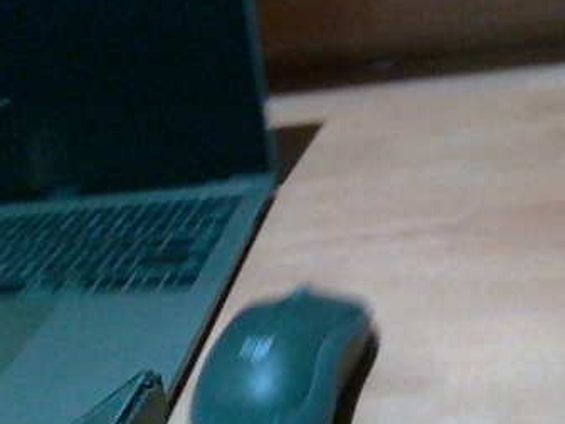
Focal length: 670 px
**Robot, how far are your fingertips from the mouse? Measure in mm. Return JSON.**
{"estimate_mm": 153}

